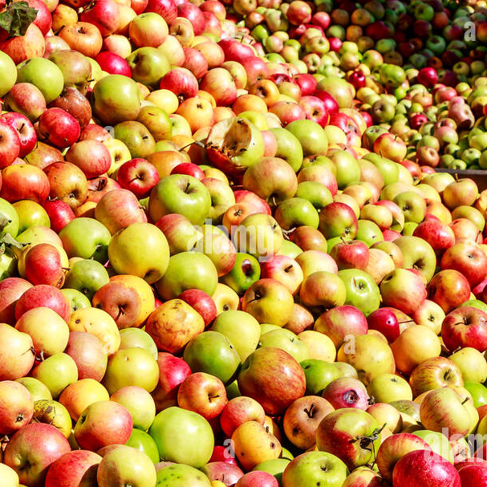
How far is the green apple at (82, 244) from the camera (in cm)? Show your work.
Endpoints: (59, 236), (111, 236)
Physical span ≈ 20.1 cm
Span in pixels = 111 - 59 = 52 px
Focal length ≈ 900 px
Distance from the camera = focal length * physical span / span in pixels = 900 * 20.1 / 52 = 347.9 cm
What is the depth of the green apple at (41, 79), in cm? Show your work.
Endpoints: (20, 63), (61, 94)
Physical span ≈ 21.7 cm
Span in pixels = sqrt((61 - 20)^2 + (94 - 63)^2) = 51 px
Distance from the camera = focal length * physical span / span in pixels = 900 * 21.7 / 51 = 382.9 cm
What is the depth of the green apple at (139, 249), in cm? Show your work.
Endpoints: (108, 254), (170, 254)
Physical span ≈ 23.4 cm
Span in pixels = 170 - 108 = 62 px
Distance from the camera = focal length * physical span / span in pixels = 900 * 23.4 / 62 = 339.7 cm
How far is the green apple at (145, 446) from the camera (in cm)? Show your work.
Endpoints: (128, 438), (160, 459)
Physical span ≈ 12.0 cm
Span in pixels = sqrt((160 - 128)^2 + (459 - 438)^2) = 38 px
Distance from the camera = focal length * physical span / span in pixels = 900 * 12.0 / 38 = 284.2 cm
